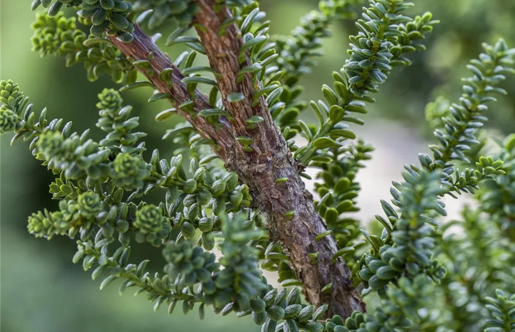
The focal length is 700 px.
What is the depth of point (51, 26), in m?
0.261
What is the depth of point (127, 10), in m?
0.213
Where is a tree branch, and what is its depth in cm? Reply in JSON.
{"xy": [257, 161], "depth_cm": 22.1}
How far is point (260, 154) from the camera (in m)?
0.220
